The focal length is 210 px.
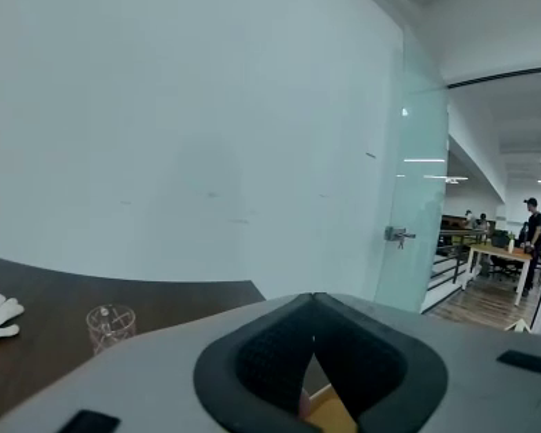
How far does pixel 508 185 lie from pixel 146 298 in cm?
713.4

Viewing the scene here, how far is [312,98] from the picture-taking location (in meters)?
0.863

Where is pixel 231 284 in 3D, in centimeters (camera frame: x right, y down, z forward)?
(-15.2, 25.8, 79.3)

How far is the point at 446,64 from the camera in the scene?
1329mm

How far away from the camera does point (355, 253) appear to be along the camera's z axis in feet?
3.734

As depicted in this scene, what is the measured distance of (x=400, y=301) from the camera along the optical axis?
1293 millimetres

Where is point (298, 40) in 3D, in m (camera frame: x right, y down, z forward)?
(0.098, -0.824, 0.779)

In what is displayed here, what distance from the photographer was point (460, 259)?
3.017 m

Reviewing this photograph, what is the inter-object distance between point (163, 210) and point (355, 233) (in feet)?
3.099

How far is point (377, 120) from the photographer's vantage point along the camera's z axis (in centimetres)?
106.9

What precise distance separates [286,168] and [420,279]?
1.459 metres

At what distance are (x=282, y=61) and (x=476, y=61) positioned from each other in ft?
6.699

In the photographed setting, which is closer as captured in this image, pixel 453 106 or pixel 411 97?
pixel 411 97

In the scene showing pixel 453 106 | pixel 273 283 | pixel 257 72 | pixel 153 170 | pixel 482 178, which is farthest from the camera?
pixel 482 178

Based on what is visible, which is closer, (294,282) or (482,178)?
(294,282)

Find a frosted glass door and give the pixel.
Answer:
[420, 188]

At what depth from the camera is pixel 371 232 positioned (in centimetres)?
117.8

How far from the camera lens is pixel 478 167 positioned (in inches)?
107.83
